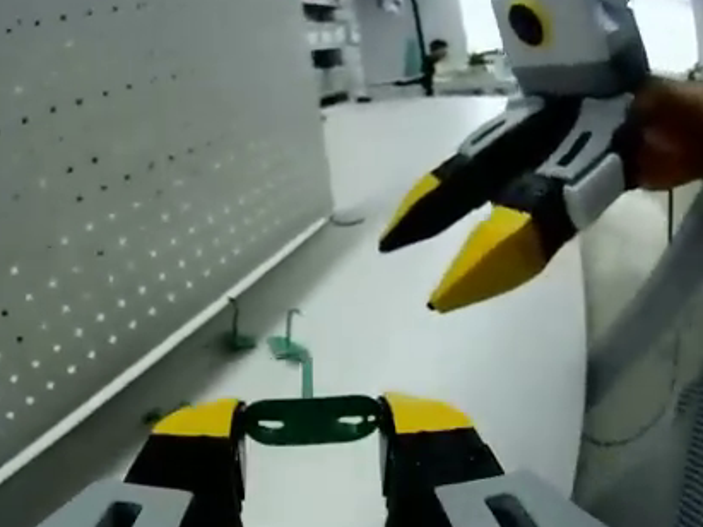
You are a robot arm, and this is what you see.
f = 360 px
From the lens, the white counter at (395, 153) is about 87 centimeters away.
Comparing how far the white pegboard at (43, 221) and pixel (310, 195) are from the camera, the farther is pixel (310, 195).
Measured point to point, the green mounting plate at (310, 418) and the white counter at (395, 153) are 84 centimeters apart.
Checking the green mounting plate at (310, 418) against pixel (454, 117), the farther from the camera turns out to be pixel (454, 117).
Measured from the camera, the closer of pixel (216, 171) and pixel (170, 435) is pixel (170, 435).
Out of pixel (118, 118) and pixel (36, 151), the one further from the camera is pixel (118, 118).
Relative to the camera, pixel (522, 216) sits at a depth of 12 centimeters.
